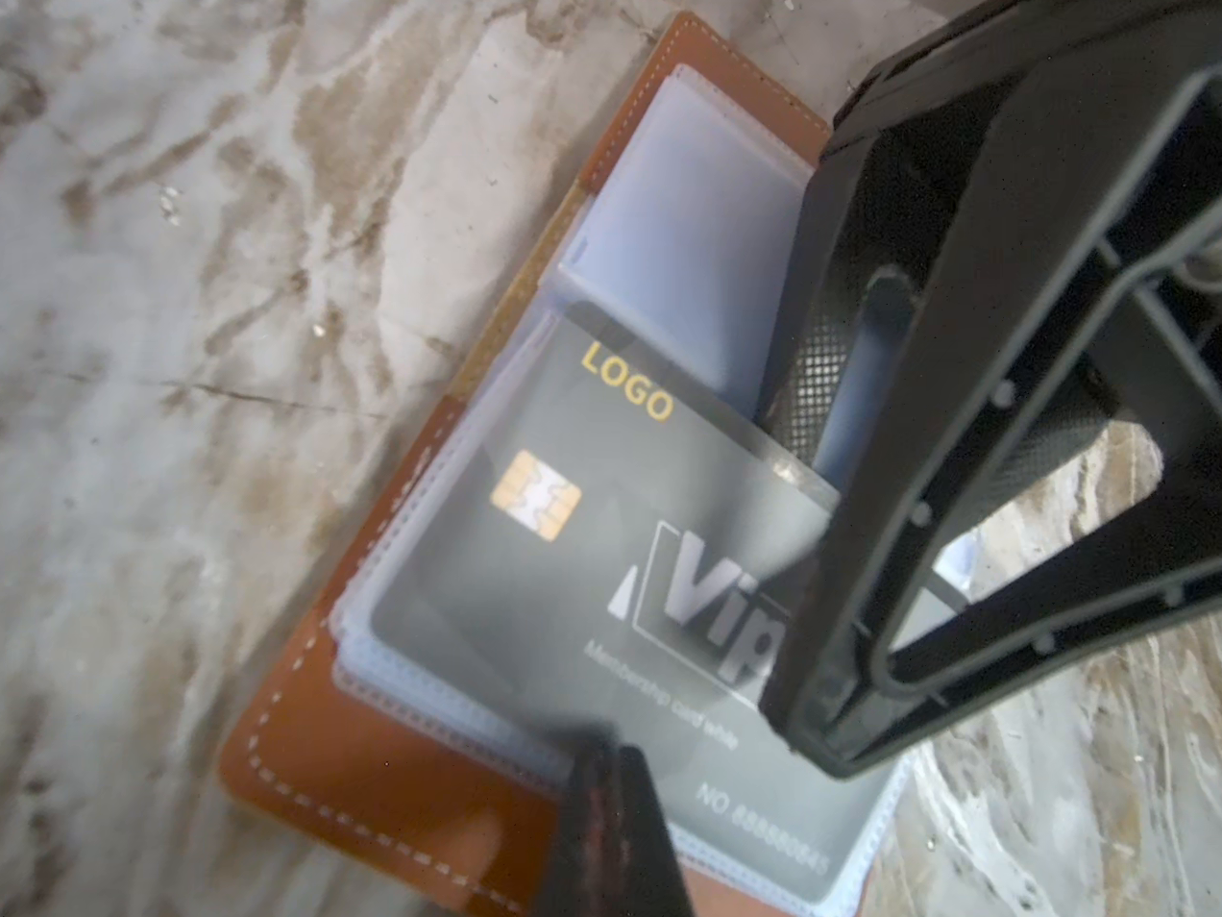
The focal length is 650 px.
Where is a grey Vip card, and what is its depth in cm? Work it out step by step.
Location: (577, 596)
Endpoints: (612, 732), (789, 456)
Size in the image = sqrt((789 - 612)^2 + (732 - 456)^2) = 328 px
Actual size: about 4.7 cm
Depth = focal length * actual size / size in the image = 650 * 4.7 / 328 = 9.3 cm
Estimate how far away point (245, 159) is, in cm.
10.6
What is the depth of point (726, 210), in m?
0.13
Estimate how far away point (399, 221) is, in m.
0.11
